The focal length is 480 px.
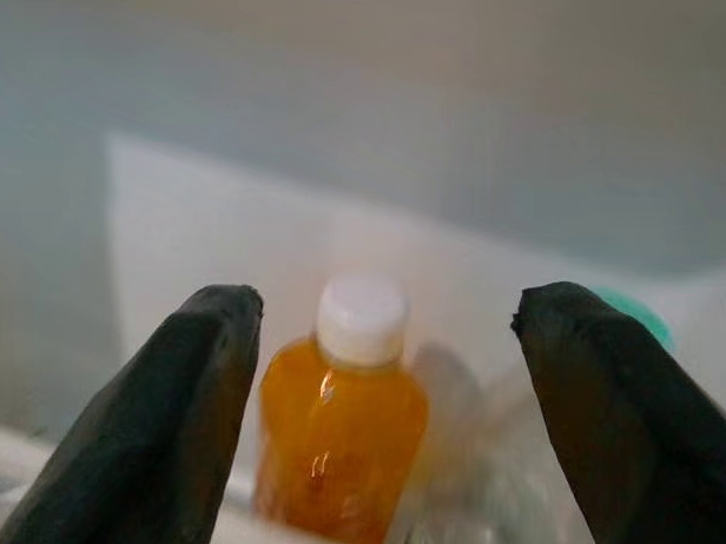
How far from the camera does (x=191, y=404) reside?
2.44 inches

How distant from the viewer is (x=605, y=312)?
80mm

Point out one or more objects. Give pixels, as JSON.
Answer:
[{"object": "orange juice bottle", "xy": [338, 450]}]

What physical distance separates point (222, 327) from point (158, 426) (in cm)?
2.0

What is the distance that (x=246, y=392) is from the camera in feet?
0.289

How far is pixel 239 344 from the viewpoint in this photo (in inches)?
3.20

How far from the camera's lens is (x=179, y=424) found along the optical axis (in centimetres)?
6.0

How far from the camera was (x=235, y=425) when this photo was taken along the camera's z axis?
0.081 m

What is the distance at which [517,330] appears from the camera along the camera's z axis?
0.103 metres

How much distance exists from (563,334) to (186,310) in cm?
6.4

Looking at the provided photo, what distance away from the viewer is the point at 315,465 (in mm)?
168

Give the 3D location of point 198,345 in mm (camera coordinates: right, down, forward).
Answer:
(-24, 11, 69)

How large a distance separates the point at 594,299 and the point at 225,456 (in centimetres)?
7.0

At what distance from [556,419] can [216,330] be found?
60 mm

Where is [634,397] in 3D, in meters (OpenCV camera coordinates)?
(0.037, 0.017, 0.064)
